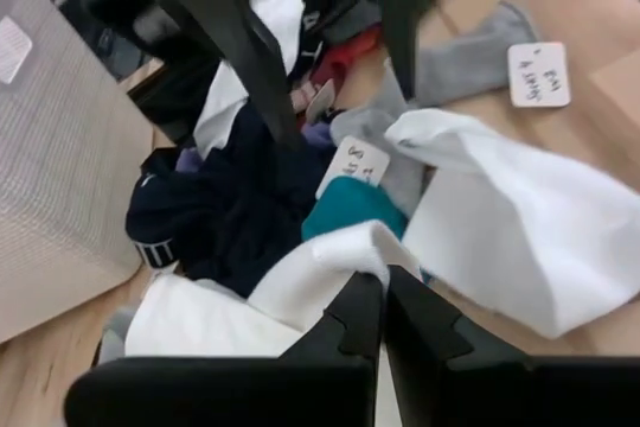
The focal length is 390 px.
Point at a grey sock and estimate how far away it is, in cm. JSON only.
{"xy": [460, 70], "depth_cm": 27.3}
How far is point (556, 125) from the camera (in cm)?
23.5
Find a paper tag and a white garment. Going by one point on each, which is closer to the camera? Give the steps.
Paper tag: at (539, 82), depth ~ 24.7 cm
White garment: at (535, 233), depth ~ 16.8 cm
Depths: 16.8 < 24.7
Closer: white garment
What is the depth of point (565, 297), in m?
0.160
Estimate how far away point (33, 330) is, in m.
0.419
